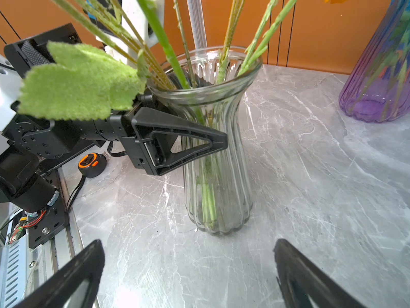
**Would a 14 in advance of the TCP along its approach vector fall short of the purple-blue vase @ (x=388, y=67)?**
Nope.

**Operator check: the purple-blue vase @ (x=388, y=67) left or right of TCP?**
Right.

